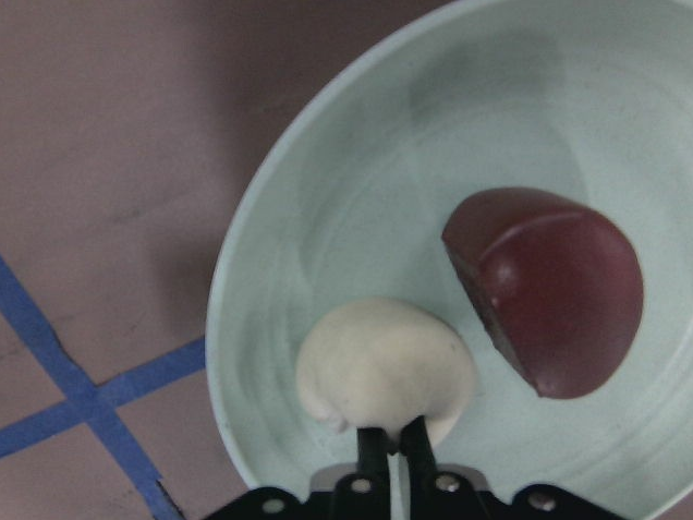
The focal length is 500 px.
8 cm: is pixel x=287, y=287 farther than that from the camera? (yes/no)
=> yes
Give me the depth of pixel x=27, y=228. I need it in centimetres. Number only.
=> 14
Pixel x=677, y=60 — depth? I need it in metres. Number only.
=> 0.14
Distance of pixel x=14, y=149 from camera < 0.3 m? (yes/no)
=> yes
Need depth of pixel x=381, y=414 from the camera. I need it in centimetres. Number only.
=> 14
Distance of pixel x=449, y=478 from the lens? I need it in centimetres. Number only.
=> 11
